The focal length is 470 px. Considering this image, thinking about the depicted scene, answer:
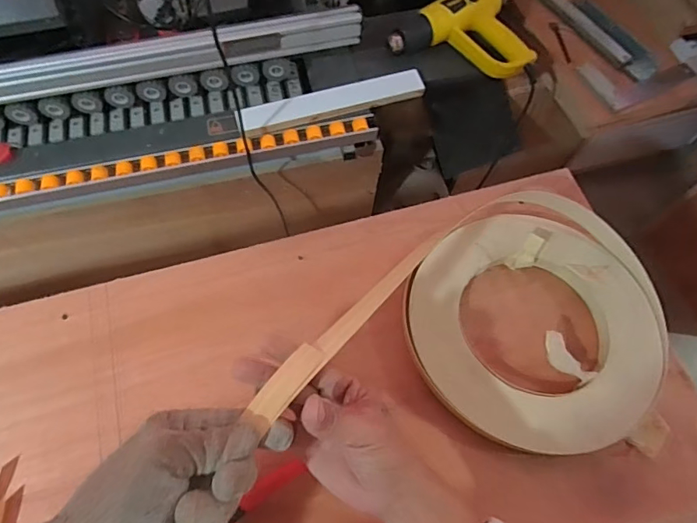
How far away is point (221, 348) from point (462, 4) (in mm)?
811

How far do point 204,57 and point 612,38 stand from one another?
944mm

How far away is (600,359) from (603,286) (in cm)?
8.0

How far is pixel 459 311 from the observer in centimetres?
52.8

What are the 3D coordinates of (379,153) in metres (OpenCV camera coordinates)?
(0.067, -0.242, 1.058)

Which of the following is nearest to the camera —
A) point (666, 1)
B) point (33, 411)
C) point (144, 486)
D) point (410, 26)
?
point (144, 486)

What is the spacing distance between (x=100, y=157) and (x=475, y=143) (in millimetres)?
899

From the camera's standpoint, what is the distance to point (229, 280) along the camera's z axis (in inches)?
21.50

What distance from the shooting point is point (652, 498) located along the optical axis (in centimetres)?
48.7

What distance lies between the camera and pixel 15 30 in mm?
744

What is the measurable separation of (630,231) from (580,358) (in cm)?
130.9

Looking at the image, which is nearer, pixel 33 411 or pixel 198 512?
pixel 198 512

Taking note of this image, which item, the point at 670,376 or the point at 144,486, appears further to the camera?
the point at 670,376

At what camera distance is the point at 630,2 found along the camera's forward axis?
122.1 centimetres

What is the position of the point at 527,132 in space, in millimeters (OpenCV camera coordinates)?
(506, -367, 1368)

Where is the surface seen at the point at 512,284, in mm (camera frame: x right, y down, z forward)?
(191, 26, 569)

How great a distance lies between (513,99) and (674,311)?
0.989m

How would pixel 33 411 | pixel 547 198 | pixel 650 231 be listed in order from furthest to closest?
pixel 650 231
pixel 547 198
pixel 33 411

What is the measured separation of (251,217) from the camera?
1150mm

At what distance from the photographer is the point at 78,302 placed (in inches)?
21.00

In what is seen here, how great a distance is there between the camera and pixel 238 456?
0.998 feet

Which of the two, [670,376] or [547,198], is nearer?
[670,376]

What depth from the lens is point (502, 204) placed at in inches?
23.98
